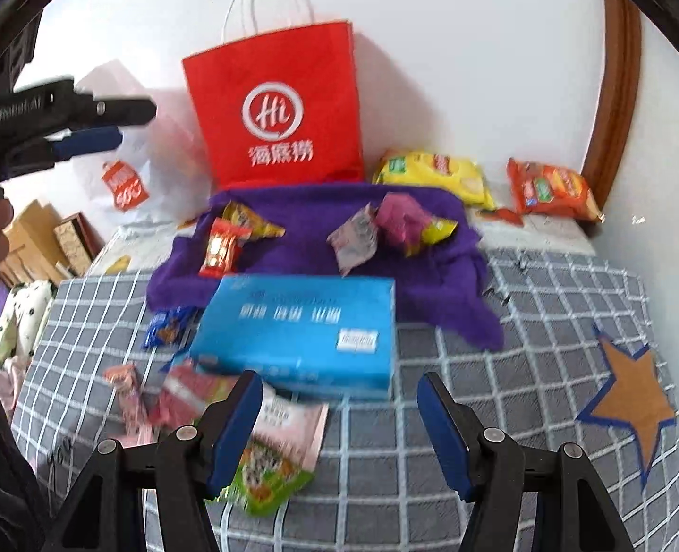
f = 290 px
Between the point at (344,391) and the point at (560,187), the one lying at greater depth is the point at (560,187).
The 3D distance between the point at (267,430) and the point at (212,456) comes to 13.9 cm.
The straight-line distance between the point at (337,284) and the point at (560,187) is 44.5 cm.
From the lens, the point at (337,284) is about 22.9 cm away.
From where the picture was taken, the point at (212,456) is about 6.0 cm away.
Relative to the point at (141,296), the point at (394,78) is further back by 5.8 cm.
Measured from the camera, the point at (267,430) is 18.2 cm away.
